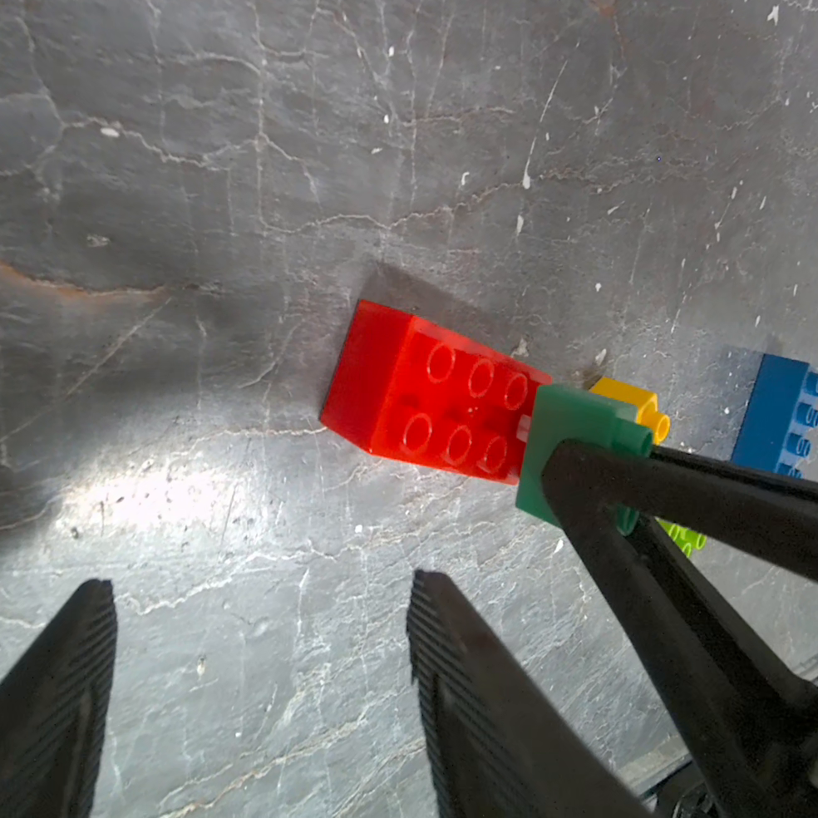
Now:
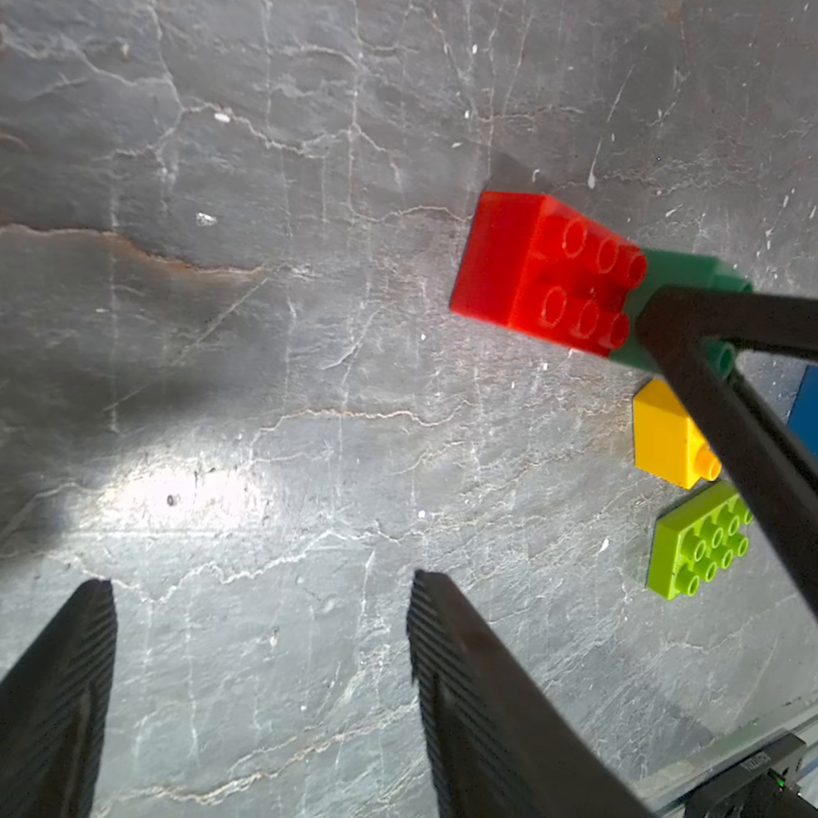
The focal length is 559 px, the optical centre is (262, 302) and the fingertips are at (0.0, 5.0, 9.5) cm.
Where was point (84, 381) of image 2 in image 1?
out of view
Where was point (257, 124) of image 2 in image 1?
[150, 137]
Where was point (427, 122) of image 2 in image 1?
[343, 128]
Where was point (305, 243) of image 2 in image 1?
[212, 259]
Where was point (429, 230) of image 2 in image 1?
[351, 239]
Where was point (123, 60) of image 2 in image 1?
out of view
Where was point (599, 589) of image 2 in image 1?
[555, 590]
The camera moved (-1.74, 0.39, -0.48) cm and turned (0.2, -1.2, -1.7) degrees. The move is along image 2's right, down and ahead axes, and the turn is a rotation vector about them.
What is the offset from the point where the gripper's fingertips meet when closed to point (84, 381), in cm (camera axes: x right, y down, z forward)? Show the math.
In image 1: out of view, so can't triangulate
Depth ≈ 10.5 cm
Right of the camera = (x - centre x) × depth / focal length = (84 - 262) × 10.5 / 559 = -3.3 cm
Down from the camera = (y - centre y) × depth / focal length = (381 - 302) × 10.5 / 559 = 1.5 cm
From the fingertips = (right, down, depth) - fingertips = (-3.3, 1.5, 10.5) - (0.0, 5.0, 9.5) = (-3.3, -3.5, 1.0) cm
Would the fingertips close on that exact spot? no
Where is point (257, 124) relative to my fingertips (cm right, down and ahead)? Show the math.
In image 1: (150, 137)
Lens distortion: small
Without the rotation = (150, 137) rotated by (-0.2, 1.2, 1.7) degrees = (167, 137)
Parallax in x = 167 - 257 = -90 px
Pixels from centre = 167 - 262 = -95 px
Depth = (focal length × move right - pixels from centre × move ahead) / parallax = (559 × (-1.74) - (-95) × (-0.48)) / (-90) = (-972.66 - 45.6) / (-90) = -1018.26 / (-90) = 11.3 cm
Right of the camera ≈ -0.1 cm
Down from the camera ≈ -3.4 cm
From the fingertips = (right, down, depth) - fingertips = (-0.1, -3.4, 11.3) - (0.0, 5.0, 9.5) = (-0.1, -8.4, 1.8) cm
Would the fingertips close on that exact spot? no
